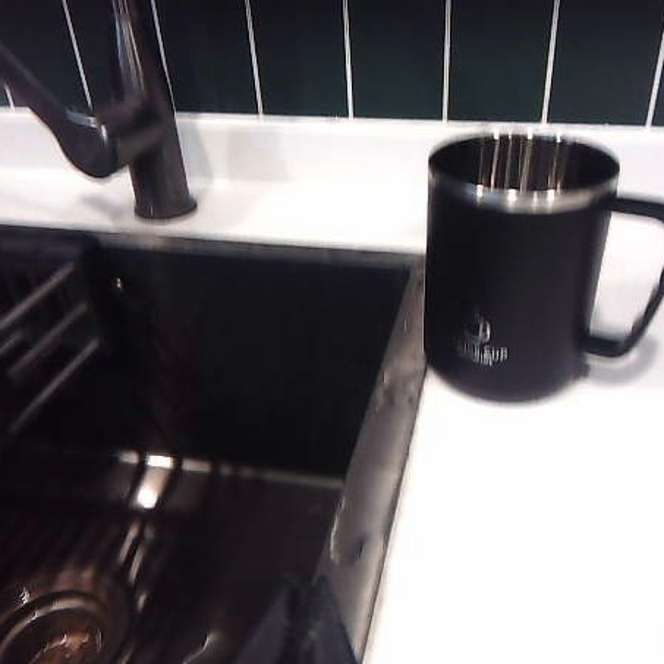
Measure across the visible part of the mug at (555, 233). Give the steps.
Real size: about 12.8 cm
Edges: (550, 394), (558, 137)
Apparent size = sqrt((558 - 550)^2 + (394 - 137)^2) = 257 px
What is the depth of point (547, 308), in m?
0.302
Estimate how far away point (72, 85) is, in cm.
57.8
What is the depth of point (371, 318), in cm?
46.7
